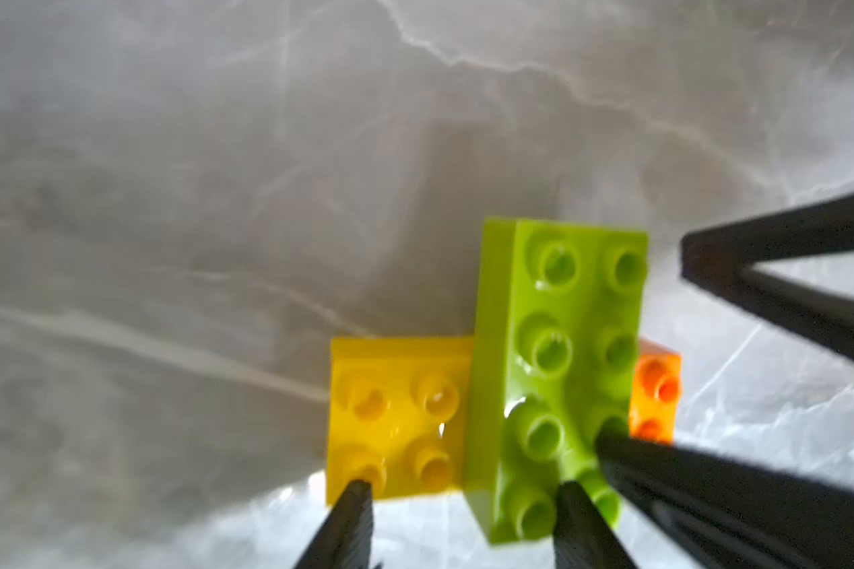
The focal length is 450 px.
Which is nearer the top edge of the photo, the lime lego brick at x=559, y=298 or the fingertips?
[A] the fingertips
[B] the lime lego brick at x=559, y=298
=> B
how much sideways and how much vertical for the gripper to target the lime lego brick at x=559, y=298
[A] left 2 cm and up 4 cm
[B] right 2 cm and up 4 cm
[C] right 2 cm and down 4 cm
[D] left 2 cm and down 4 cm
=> B
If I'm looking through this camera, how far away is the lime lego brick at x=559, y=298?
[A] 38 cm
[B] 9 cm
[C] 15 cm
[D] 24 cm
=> B
